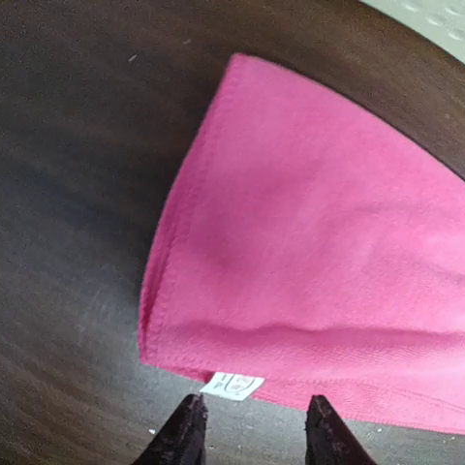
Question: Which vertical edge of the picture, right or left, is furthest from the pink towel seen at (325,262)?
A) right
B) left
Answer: B)

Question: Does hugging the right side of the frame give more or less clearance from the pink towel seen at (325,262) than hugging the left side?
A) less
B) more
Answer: A)

